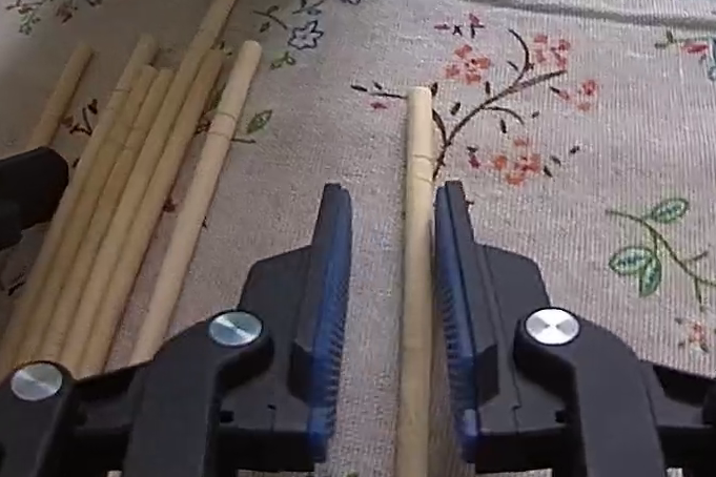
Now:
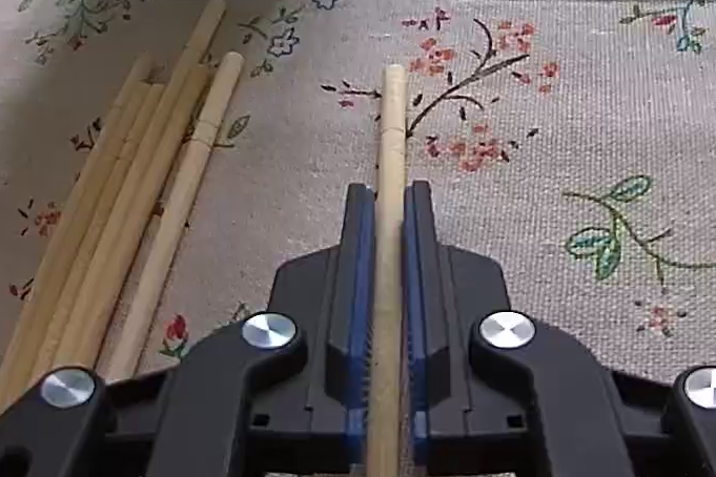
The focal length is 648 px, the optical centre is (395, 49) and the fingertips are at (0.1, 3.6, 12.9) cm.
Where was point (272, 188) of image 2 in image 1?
[301, 190]
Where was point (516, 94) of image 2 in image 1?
[556, 109]
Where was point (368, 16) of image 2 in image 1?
[398, 16]
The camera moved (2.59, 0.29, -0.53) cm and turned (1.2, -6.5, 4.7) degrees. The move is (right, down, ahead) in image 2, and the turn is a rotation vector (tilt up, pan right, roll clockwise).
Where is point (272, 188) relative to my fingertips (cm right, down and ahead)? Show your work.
Match in image 1: (301, 190)
Lens distortion: small
Corrected for the turn = (301, 190) rotated by (-1.2, 6.5, -4.7) degrees = (387, 207)
Disparity in x = 387 - 272 = 115 px
Pixels from centre = 387 - 395 = -8 px
Depth = (focal length · move right - pixels from centre · move ahead) / disparity = (648 · 2.59 - (-8) · (-0.53)) / 115 = (1678.32 - 4.24) / 115 = 1674.08 / 115 = 14.6 cm
Right of the camera = (x - centre x) · depth / focal length = (272 - 395) · 14.6 / 648 = -2.8 cm
Down from the camera = (y - centre y) · depth / focal length = (188 - 49) · 14.6 / 648 = 3.1 cm
Offset = (right, down, depth) - fingertips = (-2.8, 3.1, 14.6) - (0.1, 3.6, 12.9) = (-2.9, -0.5, 1.7) cm
Would the fingertips close on that exact spot? no
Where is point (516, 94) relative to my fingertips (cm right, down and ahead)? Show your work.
Match in image 1: (556, 109)
Lens distortion: small
Corrected for the turn = (556, 109) rotated by (-1.2, 6.5, -4.7) degrees = (642, 108)
Disparity in x = 642 - 516 = 126 px
Pixels from centre = 642 - 395 = 247 px
Depth = (focal length · move right - pixels from centre · move ahead) / disparity = (648 · 2.59 - 247 · (-0.53)) / 126 = (1678.32 - (-130.91)) / 126 = 1809.23 / 126 = 14.4 cm
Right of the camera = (x - centre x) · depth / focal length = (516 - 395) · 14.4 / 648 = 2.7 cm
Down from the camera = (y - centre y) · depth / focal length = (94 - 49) · 14.4 / 648 = 1.0 cm
Offset = (right, down, depth) - fingertips = (2.7, 1.0, 14.4) - (0.1, 3.6, 12.9) = (2.6, -2.6, 1.5) cm
Would the fingertips close on that exact spot? no
